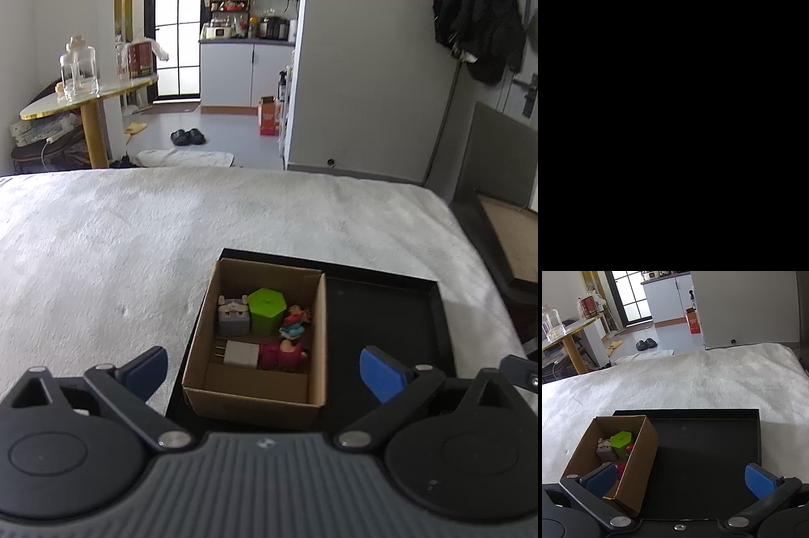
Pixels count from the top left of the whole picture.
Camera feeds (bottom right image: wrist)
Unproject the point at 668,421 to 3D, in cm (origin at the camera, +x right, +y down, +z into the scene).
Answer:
(-2.0, 4.7, 54.3)

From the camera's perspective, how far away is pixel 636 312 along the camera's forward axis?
330.0cm

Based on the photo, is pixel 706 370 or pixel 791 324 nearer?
pixel 706 370

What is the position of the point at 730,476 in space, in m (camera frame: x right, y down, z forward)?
(0.110, 0.144, 0.373)

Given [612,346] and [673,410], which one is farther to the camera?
[612,346]

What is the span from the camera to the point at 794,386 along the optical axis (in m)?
0.526

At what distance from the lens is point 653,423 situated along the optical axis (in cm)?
55.0

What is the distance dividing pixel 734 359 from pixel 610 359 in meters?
1.940

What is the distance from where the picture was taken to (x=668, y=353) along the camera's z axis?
200.3 cm

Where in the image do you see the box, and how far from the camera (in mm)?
(642, 454), 386 mm

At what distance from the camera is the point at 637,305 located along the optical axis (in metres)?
3.196

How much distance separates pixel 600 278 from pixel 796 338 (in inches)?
126.68

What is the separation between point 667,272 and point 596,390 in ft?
8.361

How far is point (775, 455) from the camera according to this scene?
1.241 ft

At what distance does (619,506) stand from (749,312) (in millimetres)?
1714

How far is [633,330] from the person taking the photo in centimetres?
315.0

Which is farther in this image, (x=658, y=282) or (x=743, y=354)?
(x=658, y=282)

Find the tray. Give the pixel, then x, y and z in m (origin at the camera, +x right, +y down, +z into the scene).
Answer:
(707, 454), at (0.071, 0.111, 0.430)

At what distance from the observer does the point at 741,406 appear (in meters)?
0.532
